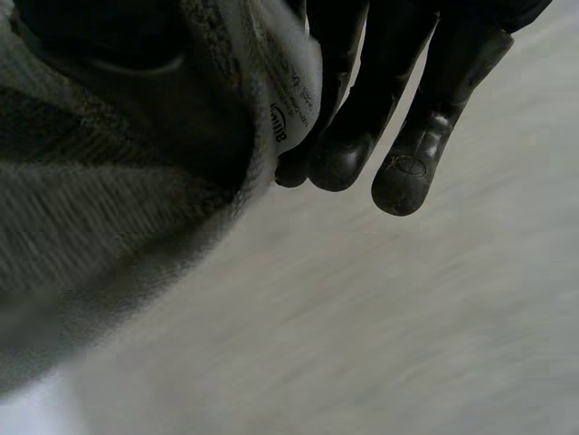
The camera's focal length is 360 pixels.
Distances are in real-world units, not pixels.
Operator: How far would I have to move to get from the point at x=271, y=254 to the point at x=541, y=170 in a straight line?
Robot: approximately 43.7 centimeters
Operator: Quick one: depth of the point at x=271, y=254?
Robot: approximately 54.5 centimeters
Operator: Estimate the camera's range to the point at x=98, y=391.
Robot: approximately 51.8 centimeters
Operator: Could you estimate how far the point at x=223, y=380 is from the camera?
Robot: approximately 51.8 centimeters
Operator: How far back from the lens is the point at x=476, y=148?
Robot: approximately 55.7 centimeters
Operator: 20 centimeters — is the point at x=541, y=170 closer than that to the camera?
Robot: no
